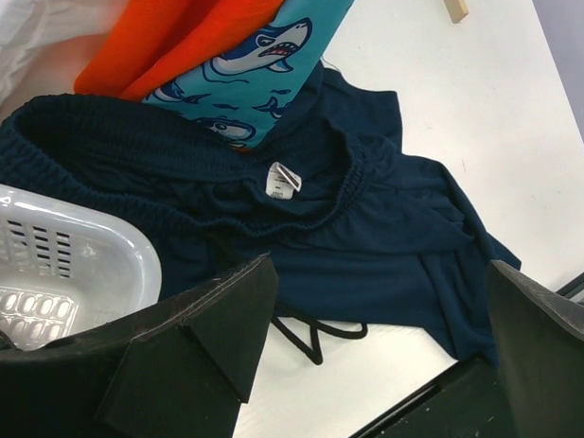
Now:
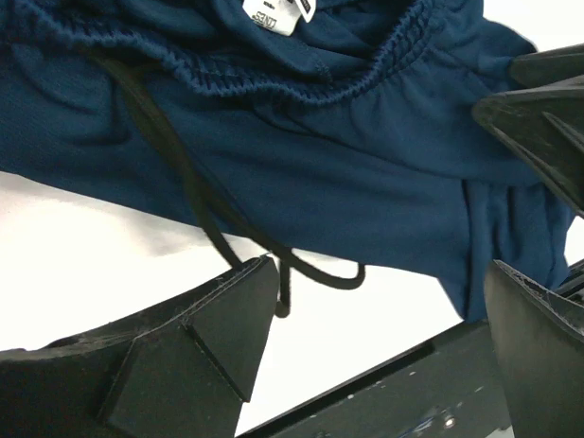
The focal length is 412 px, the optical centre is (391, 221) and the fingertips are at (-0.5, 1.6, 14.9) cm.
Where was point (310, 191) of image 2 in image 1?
[321, 281]
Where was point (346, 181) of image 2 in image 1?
[339, 271]
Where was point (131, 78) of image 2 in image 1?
[219, 238]
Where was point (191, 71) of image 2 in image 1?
[248, 227]
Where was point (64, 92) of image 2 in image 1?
[187, 254]
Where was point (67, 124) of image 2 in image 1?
[187, 270]
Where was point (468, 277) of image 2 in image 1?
[446, 323]
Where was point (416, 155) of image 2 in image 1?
[380, 245]
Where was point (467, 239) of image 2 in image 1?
[433, 294]
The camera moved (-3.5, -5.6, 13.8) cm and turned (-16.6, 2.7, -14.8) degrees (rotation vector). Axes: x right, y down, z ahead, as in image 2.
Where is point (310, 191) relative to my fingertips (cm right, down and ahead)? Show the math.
In image 1: (321, 281)
Lens distortion: small
Corrected for the turn = (321, 281) rotated by (16.6, -2.7, 14.8) degrees = (303, 139)
Parallax in y = 139 - 191 = -52 px
Pixels from centre = 139 - 221 = -82 px
Depth = (focal length × move down - pixels from centre × move ahead) / parallax = (412 × (-5.6) - (-82) × 13.8) / (-52) = (-2307.2 - (-1131.6)) / (-52) = -1175.6 / (-52) = 22.6 cm
Right of the camera = (x - centre x) × depth / focal length = (310 - 391) × 22.6 / 412 = -4.4 cm
Down from the camera = (y - centre y) × depth / focal length = (191 - 221) × 22.6 / 412 = -1.6 cm
Offset = (right, down, depth) - fingertips = (-4.4, -1.6, 22.6) - (-0.5, 1.6, 14.9) = (-3.9, -3.2, 7.7) cm
Between the fingers? no
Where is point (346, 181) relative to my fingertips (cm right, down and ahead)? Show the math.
In image 1: (339, 271)
Lens distortion: small
Corrected for the turn = (339, 271) rotated by (16.6, -2.7, 14.8) degrees = (323, 134)
Parallax in y = 134 - 181 = -47 px
Pixels from centre = 134 - 221 = -87 px
Depth = (focal length × move down - pixels from centre × move ahead) / parallax = (412 × (-5.6) - (-87) × 13.8) / (-47) = (-2307.2 - (-1200.6)) / (-47) = -1106.6 / (-47) = 23.5 cm
Right of the camera = (x - centre x) × depth / focal length = (346 - 391) × 23.5 / 412 = -2.6 cm
Down from the camera = (y - centre y) × depth / focal length = (181 - 221) × 23.5 / 412 = -2.3 cm
Offset = (right, down, depth) - fingertips = (-2.6, -2.3, 23.5) - (-0.5, 1.6, 14.9) = (-2.1, -3.9, 8.6) cm
Between the fingers? no
